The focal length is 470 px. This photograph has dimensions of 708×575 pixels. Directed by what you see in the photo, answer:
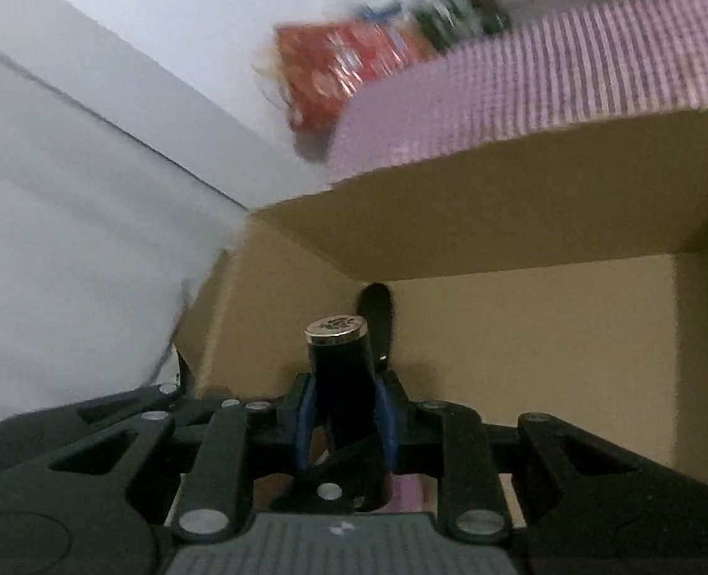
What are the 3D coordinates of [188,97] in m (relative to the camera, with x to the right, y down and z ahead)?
(-0.345, -0.397, 0.898)

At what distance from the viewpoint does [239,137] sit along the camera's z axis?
39.82 inches

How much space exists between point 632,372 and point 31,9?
107.4 cm

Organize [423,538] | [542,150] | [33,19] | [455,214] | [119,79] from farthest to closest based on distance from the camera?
[119,79], [33,19], [455,214], [542,150], [423,538]

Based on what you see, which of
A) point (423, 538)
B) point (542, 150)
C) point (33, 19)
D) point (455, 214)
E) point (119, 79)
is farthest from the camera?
point (119, 79)

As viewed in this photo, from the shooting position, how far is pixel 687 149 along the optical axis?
150mm

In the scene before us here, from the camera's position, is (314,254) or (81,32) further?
(81,32)

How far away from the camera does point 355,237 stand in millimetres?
299

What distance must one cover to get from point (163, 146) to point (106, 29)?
371 mm

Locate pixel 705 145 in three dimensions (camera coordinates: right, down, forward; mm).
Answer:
(139, -55, 143)

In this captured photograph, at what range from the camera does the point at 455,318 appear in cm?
30.4

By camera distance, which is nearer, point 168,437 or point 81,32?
point 168,437

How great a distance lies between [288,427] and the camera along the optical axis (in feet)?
0.318

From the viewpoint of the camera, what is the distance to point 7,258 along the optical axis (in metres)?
0.882

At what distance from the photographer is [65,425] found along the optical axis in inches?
5.48

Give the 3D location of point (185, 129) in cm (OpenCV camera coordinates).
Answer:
(-38.5, -36.0, 99.6)

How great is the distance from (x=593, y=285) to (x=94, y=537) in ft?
0.878

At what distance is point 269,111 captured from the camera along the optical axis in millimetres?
1038

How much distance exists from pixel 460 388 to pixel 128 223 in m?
1.069

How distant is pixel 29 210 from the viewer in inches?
35.84

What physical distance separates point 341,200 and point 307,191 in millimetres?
947

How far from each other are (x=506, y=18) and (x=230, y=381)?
46.15 inches

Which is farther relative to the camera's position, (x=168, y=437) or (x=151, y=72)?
(x=151, y=72)
